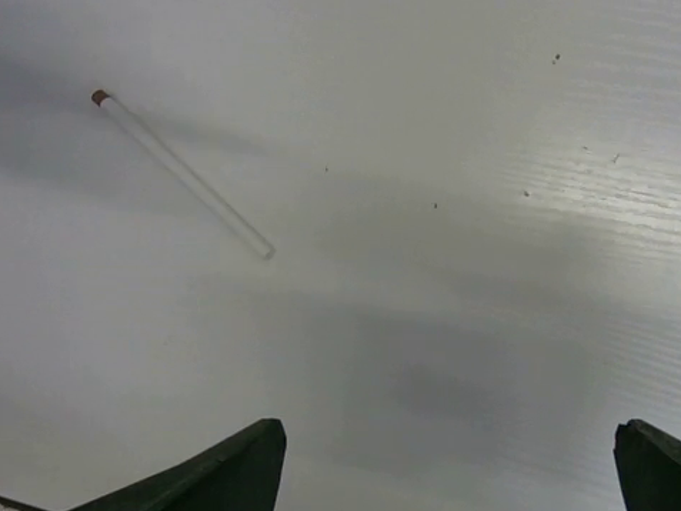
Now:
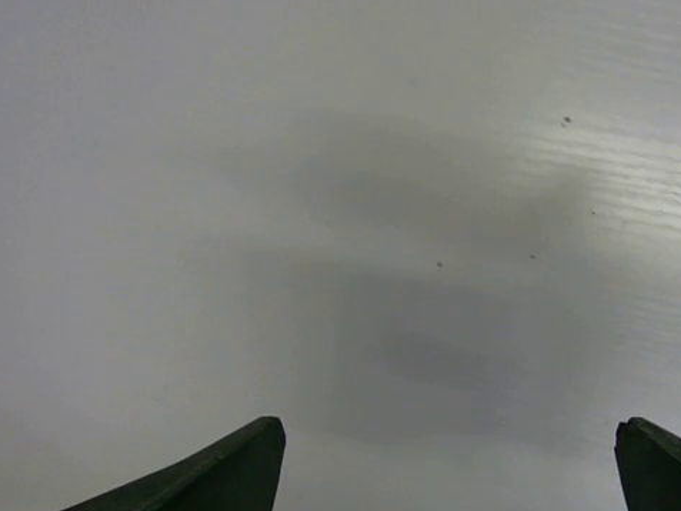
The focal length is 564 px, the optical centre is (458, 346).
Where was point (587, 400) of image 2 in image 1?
[585, 339]
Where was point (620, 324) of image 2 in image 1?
[616, 259]
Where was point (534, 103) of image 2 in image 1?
[526, 40]
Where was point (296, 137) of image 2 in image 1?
[295, 84]
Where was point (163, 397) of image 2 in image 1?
[162, 352]
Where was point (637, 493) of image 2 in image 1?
on the gripper
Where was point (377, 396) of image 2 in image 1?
[374, 342]
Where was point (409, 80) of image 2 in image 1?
[404, 23]
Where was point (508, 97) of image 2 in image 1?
[501, 36]
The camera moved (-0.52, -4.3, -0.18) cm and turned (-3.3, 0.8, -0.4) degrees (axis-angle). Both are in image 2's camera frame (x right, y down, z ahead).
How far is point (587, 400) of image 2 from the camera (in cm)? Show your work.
Same point in image 1: (585, 339)
Lens distortion: small
Corrected for the turn = (585, 339) rotated by (3.3, -0.8, 0.4) degrees = (577, 307)
Parallax in y = 307 - 400 = -93 px
Pixels from centre = 307 - 346 = -39 px
Depth = (focal length * move down - pixels from centre * move ahead) / parallax = (564 * (-4.3) - (-39) * (-0.18)) / (-93) = (-2425.2 - 7.02) / (-93) = -2432.22 / (-93) = 26.2 cm
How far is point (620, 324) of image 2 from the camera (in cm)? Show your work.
Same point in image 1: (616, 259)
Lens distortion: small
Corrected for the turn = (616, 259) rotated by (3.3, -0.8, 0.4) degrees = (610, 227)
Parallax in y = 227 - 324 = -97 px
Pixels from centre = 227 - 346 = -119 px
Depth = (focal length * move down - pixels from centre * move ahead) / parallax = (564 * (-4.3) - (-119) * (-0.18)) / (-97) = (-2425.2 - 21.42) / (-97) = -2446.62 / (-97) = 25.2 cm
